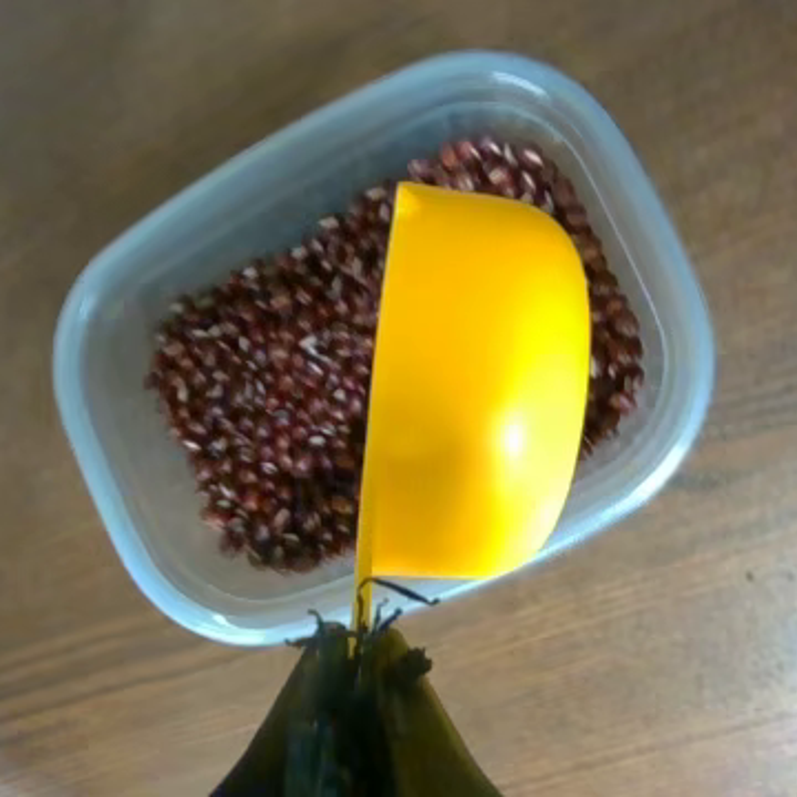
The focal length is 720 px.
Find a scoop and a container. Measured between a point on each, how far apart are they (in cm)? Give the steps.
Scoop: pixel (477, 399), depth ≈ 11.2 cm
Container: pixel (246, 211), depth ≈ 18.9 cm
Gap across the image ≈ 6.9 cm
Depth gap = 18.9 − 11.2 = 7.7 cm
Straight-line distance = √(gap across the image² + depth gap²) = √(6.9² + 7.7²) = 10.3 cm
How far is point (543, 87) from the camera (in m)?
0.160
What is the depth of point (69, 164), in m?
0.279
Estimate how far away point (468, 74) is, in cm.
16.5
